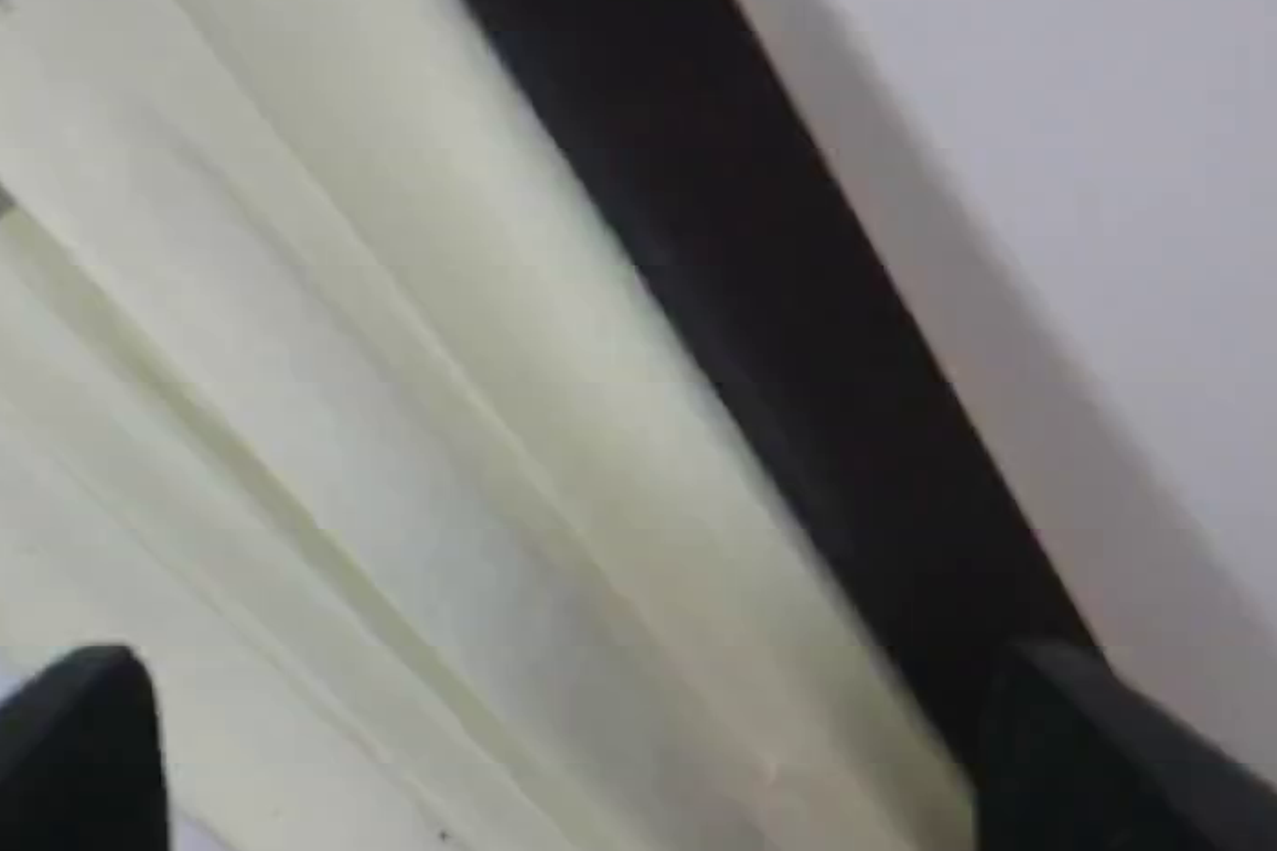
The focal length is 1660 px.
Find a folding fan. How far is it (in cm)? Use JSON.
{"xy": [401, 438], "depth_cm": 18.9}
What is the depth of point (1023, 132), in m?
0.166
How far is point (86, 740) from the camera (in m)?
0.102
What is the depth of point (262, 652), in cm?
20.1
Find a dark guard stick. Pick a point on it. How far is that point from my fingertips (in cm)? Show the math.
Where the fingertips would meet: at (565, 773), depth ~ 12.1 cm
Dark guard stick: at (730, 273), depth ~ 17.2 cm
Ahead = object depth - fingertip depth = 17.2 - 12.1 = 5.1 cm
Right of the fingertips ~ 1.7 cm
Down from the fingertips ~ -3.9 cm
Total distance = sqrt(ahead**2 + right**2 + down**2) = sqrt(5.1**2 + 1.7**2 + (-3.9)**2) = 6.6 cm
